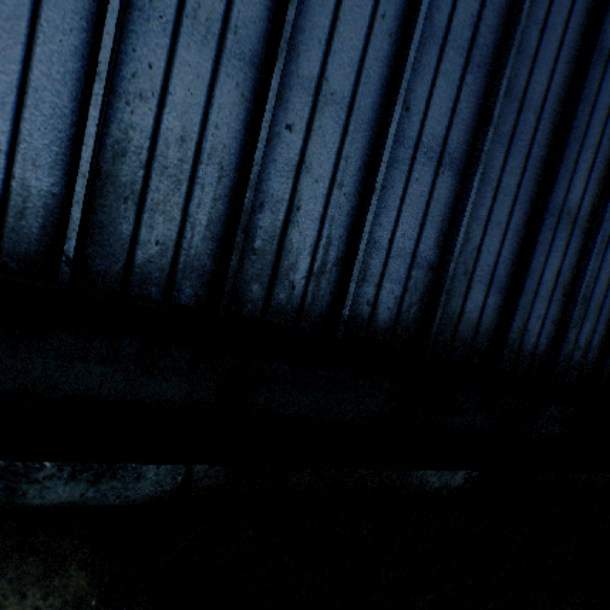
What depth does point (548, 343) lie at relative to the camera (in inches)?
297

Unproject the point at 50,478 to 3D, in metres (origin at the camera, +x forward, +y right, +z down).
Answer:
(3.72, -2.29, 1.55)

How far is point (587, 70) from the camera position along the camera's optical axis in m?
6.74

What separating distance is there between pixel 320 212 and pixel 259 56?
1.54 metres

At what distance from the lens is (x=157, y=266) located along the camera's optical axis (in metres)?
4.04

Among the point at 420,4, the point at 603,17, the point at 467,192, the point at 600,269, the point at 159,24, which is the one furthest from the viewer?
the point at 600,269

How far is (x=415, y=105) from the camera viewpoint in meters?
5.41

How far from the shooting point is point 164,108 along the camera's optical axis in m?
3.91

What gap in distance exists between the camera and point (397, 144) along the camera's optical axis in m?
5.34

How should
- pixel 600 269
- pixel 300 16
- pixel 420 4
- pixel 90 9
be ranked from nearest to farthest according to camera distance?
pixel 90 9 → pixel 300 16 → pixel 420 4 → pixel 600 269

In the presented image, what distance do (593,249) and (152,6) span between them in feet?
22.6

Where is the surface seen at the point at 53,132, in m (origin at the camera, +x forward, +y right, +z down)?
(3.47, -1.98, -1.33)

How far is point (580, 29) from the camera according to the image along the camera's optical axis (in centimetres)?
672

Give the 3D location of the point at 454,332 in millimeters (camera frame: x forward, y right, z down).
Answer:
(6329, 1938, 393)

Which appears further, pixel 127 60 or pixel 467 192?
pixel 467 192

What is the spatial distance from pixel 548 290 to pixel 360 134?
13.4ft

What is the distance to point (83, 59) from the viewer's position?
3.53m

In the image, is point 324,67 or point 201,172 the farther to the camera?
point 324,67

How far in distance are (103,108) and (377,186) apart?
2.82 metres

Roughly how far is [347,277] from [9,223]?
3306 mm

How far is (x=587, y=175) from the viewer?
735cm

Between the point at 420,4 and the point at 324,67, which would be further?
the point at 420,4

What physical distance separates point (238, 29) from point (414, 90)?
2.13 metres
